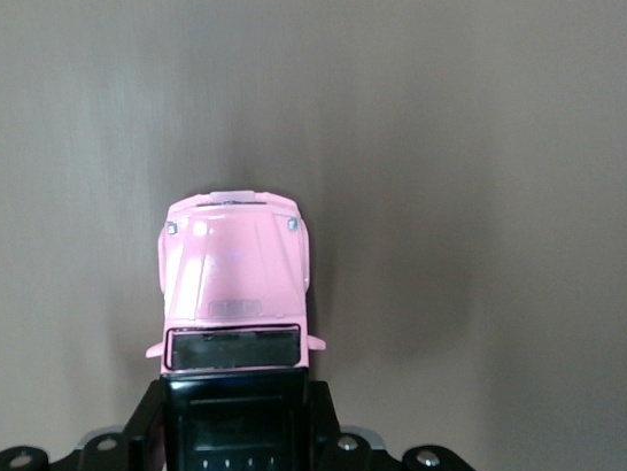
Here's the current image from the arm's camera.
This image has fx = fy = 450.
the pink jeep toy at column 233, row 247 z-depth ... 14.1 cm
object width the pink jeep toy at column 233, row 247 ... 4.8 cm
